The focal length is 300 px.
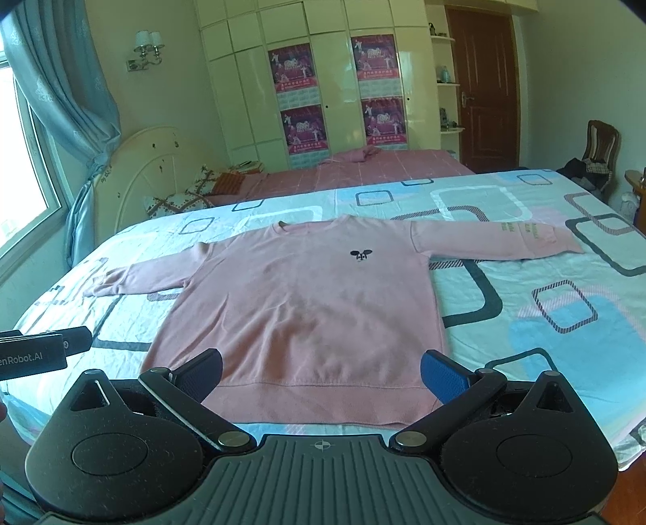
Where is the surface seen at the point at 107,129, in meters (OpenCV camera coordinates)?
(-1.026, -0.712, 1.027)

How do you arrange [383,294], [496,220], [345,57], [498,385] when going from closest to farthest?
[498,385], [383,294], [496,220], [345,57]

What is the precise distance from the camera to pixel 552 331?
0.35 meters

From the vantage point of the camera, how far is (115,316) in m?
0.56

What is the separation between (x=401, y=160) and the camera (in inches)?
75.11

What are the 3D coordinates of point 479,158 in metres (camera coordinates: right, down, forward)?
(1.835, -1.420, 2.990)

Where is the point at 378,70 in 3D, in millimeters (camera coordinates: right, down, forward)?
(499, -1857, 2190)

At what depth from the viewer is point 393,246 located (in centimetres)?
61.3

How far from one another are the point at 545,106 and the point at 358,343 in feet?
11.37

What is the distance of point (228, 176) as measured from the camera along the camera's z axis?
211.5cm

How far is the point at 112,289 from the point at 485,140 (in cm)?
366.7

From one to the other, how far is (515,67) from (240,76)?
118.77 inches

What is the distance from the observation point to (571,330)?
33.9 centimetres

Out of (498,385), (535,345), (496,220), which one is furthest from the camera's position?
(496,220)

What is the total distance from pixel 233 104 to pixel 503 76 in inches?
116.59

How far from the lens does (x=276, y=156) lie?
274.0 cm

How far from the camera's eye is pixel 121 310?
1.898ft

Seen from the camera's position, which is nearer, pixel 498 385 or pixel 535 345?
pixel 498 385

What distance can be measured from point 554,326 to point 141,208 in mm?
1832

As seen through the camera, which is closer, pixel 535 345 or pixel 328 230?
pixel 535 345

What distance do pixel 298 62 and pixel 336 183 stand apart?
147.8 centimetres

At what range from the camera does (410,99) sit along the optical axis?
2.33m

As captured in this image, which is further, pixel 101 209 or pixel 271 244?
pixel 101 209
